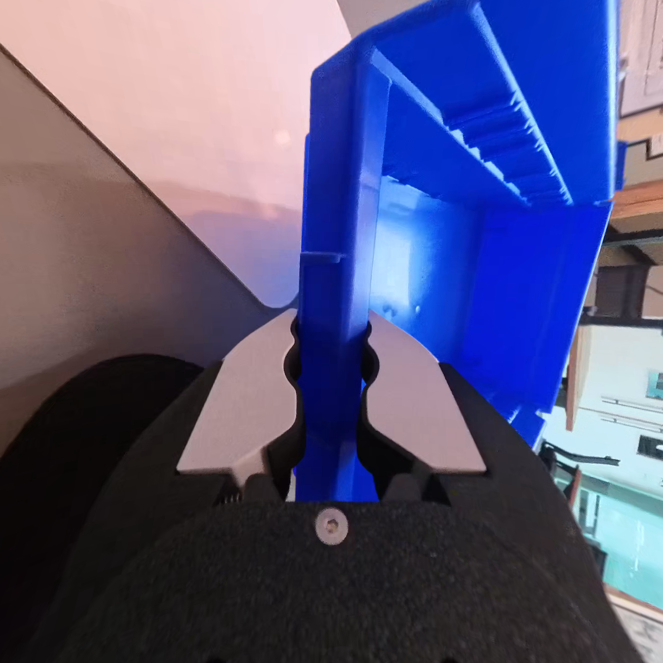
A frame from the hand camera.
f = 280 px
How far back is the spot at pixel (x=357, y=336) relative to the spot at pixel (x=276, y=452), as seen by the camera (mm)? Number only.
41

So how far away from us is the spot at pixel (x=259, y=314) in this picture (mm)? Number only.
208

If I'm looking through this camera, how far away is the spot at pixel (x=373, y=62) (mm)? Number only.
86

Now find how far the spot at pixel (x=121, y=395) is from the spot at pixel (x=276, y=452). In mm, please. Number only.
119

Determine whether the spot at pixel (x=124, y=344) or the spot at pixel (x=404, y=288) is closer to the camera.
spot at pixel (x=124, y=344)

